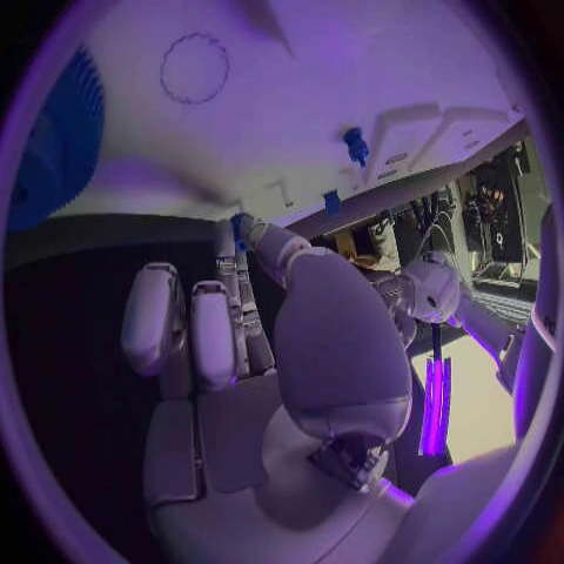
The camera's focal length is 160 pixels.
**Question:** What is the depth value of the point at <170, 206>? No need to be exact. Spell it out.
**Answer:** ten centimetres

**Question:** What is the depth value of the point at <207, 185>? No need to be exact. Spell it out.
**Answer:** nine centimetres

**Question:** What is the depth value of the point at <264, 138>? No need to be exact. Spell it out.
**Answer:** seven centimetres

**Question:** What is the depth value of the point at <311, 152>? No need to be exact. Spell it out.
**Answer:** ten centimetres

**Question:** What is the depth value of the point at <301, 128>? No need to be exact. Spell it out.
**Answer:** seven centimetres

